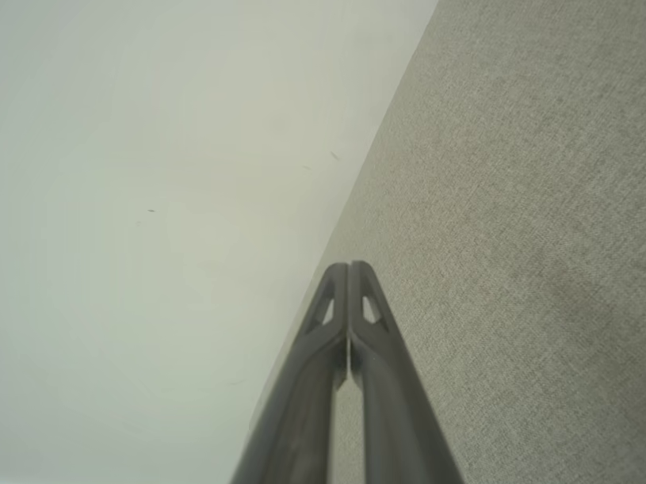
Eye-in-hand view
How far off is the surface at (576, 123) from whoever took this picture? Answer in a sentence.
I'd estimate 16.7 cm.

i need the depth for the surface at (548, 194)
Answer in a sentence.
It's roughly 17.0 cm from the lens.

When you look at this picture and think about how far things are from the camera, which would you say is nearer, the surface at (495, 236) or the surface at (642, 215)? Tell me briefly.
The surface at (642, 215), it seems.

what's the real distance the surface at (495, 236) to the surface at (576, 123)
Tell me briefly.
~6.3 cm

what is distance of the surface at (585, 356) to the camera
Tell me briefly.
13.0 cm from the camera.

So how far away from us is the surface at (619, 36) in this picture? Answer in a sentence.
I'd say 15.8 cm.

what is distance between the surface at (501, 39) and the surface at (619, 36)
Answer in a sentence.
It's about 10.1 cm.

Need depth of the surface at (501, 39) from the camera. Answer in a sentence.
It's about 24.9 cm away.

